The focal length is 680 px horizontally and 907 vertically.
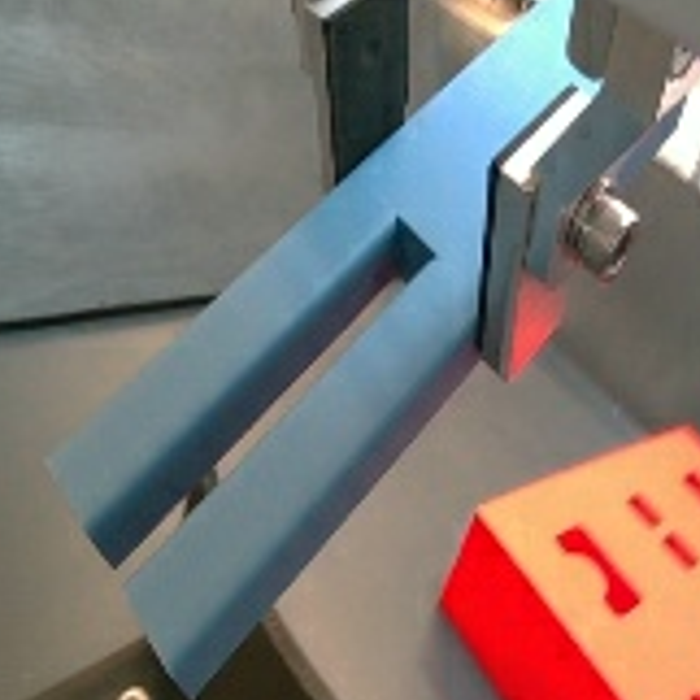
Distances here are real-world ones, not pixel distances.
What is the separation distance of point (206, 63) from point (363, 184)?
37.0cm

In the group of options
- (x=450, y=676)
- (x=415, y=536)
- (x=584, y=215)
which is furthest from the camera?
(x=415, y=536)

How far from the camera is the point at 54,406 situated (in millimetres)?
344

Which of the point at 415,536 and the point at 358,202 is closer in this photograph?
the point at 358,202

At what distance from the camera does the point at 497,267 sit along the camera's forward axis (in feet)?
0.371

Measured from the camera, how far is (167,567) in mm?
110

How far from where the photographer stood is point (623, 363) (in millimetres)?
560

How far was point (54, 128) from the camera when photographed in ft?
1.304

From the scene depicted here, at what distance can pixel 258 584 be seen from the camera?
0.359ft

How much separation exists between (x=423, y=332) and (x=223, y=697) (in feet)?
0.537

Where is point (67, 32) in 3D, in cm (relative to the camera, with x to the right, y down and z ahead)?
(-16.4, -13.8, 41.2)

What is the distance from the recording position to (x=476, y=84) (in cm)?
15.0

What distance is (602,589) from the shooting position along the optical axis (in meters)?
0.306

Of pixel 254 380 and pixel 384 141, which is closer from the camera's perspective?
pixel 254 380

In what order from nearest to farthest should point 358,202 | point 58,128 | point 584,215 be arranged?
1. point 584,215
2. point 358,202
3. point 58,128

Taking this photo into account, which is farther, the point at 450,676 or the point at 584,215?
the point at 450,676

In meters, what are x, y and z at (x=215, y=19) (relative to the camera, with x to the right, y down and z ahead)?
(-0.093, -0.173, 0.487)

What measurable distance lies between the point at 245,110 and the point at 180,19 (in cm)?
6.0

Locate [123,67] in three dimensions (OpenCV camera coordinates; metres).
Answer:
(-0.138, -0.130, 0.432)

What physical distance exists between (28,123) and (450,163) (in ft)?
1.057

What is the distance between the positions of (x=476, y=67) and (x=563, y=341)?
18.59 inches

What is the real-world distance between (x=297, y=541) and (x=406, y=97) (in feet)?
0.259

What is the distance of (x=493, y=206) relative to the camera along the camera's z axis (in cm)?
10.8
